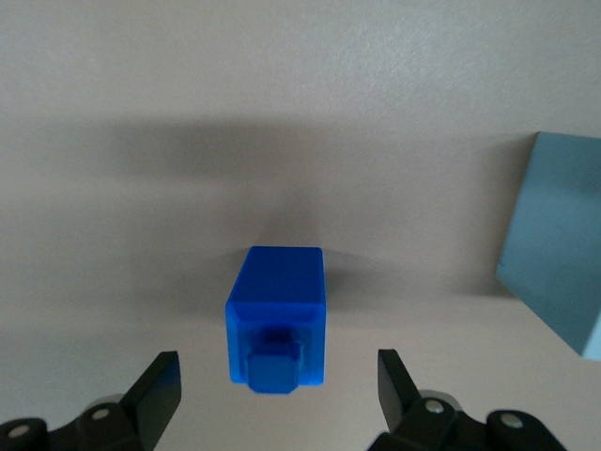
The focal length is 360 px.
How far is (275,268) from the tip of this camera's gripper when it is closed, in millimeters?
48

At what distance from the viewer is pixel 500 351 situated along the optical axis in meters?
0.241

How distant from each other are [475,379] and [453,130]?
6.73 inches

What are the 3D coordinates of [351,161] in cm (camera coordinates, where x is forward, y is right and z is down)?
(20.3, 2.6, -3.6)

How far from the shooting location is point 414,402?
3.95 inches

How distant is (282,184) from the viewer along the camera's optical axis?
0.208 m

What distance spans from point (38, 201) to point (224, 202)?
0.367 feet

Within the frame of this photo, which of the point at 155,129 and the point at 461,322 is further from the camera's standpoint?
the point at 461,322

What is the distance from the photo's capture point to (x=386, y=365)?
12.3 cm

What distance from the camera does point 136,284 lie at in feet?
0.754

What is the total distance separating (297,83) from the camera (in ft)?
0.625

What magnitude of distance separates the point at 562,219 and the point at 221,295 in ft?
0.632

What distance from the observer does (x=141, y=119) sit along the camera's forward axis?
7.76 inches

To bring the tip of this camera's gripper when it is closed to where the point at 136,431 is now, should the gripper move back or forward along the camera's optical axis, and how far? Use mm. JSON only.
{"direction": "back", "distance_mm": 49}

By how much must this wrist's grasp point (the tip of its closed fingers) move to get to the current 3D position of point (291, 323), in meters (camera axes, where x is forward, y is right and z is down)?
(0.000, 0.004, -0.011)

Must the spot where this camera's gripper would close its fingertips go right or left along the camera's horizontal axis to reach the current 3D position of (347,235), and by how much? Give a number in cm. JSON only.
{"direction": "right", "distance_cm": 3.6}

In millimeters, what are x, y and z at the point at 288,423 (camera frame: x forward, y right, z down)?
(264, -12, 145)

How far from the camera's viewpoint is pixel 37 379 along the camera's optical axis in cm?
25.5

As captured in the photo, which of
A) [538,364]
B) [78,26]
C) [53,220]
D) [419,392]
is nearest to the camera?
[419,392]

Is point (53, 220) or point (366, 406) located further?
point (366, 406)

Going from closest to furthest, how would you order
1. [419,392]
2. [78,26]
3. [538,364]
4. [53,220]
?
[419,392], [78,26], [53,220], [538,364]

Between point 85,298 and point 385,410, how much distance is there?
0.203m

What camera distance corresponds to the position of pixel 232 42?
0.184 metres

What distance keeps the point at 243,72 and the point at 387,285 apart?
149 millimetres

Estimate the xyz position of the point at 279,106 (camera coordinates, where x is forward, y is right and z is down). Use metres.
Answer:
(0.194, -0.014, -0.064)

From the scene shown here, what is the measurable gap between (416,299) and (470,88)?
127 millimetres
